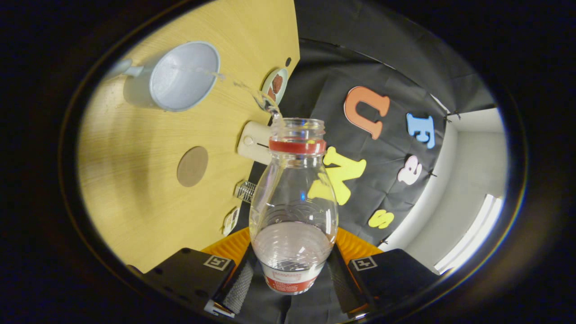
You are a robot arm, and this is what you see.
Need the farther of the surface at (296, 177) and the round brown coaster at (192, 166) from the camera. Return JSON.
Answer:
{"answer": "round brown coaster at (192, 166)"}
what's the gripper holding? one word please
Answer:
bottle
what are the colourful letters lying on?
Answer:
the colourful letters are on a black surface.
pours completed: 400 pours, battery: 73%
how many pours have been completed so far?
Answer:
400 pours
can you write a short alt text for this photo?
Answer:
a fisheye view of a gripper with a clear bottle while liquid pours from a pale cup above a wooden table.
